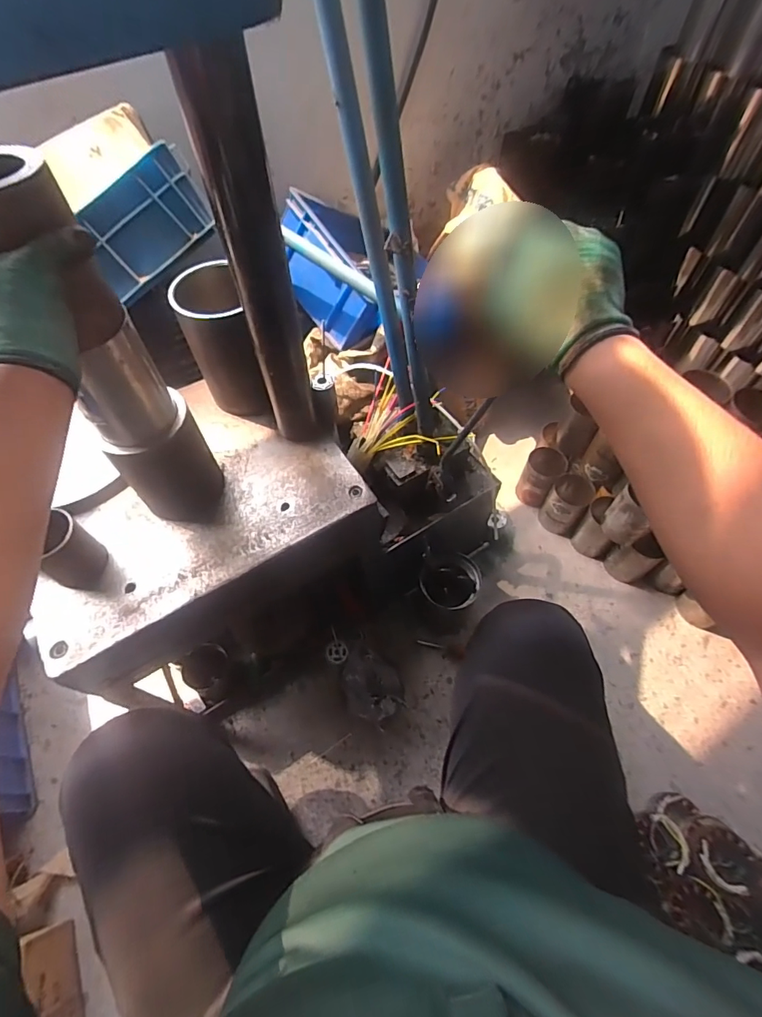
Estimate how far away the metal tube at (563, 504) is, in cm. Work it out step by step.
Endpoints: (584, 474), (549, 532)
Real span ≈ 16.3 cm
Span in pixels = √((584 − 549)² + (532 − 474)²) = 68 px
Focal length ≈ 460 px
Depth = focal length × real span ÷ span in pixels = 460 × 16.3 ÷ 68 = 110.3 cm
